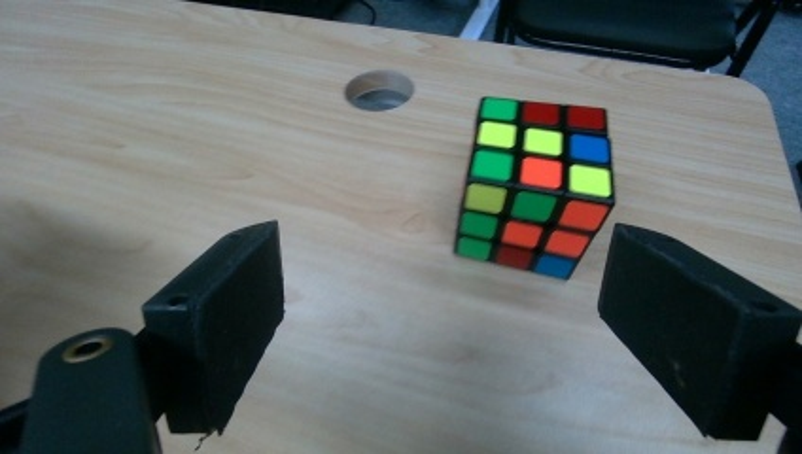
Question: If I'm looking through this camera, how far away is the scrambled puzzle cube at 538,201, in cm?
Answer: 15.6 centimeters

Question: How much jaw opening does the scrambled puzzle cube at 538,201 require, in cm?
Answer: 5.4 centimeters

